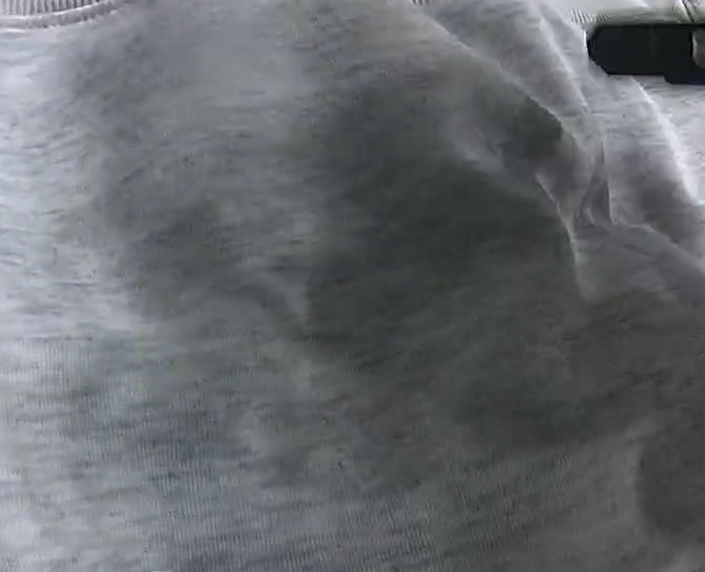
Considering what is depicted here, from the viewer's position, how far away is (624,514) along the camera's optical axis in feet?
0.486

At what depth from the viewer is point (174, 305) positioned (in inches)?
5.93

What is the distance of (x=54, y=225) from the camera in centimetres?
15.3

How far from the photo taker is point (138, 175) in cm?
16.3

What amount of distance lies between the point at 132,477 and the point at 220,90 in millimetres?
105

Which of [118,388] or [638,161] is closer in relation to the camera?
[118,388]

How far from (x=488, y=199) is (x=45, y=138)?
0.123 meters

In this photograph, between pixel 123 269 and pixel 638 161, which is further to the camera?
pixel 638 161

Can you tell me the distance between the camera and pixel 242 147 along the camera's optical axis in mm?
168

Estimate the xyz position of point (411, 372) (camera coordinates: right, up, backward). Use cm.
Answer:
(1.4, -2.1, -15.7)

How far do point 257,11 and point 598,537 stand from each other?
171 millimetres

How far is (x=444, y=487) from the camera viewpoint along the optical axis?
5.72 inches

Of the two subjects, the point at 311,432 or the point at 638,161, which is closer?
the point at 311,432

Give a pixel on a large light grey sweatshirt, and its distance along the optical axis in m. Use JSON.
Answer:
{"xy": [64, 310], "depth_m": 0.139}

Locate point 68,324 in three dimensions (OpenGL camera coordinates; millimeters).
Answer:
(-64, -7, -138)

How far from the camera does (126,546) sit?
11.6cm

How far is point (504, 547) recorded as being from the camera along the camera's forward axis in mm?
140

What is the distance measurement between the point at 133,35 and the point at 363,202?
0.287 ft
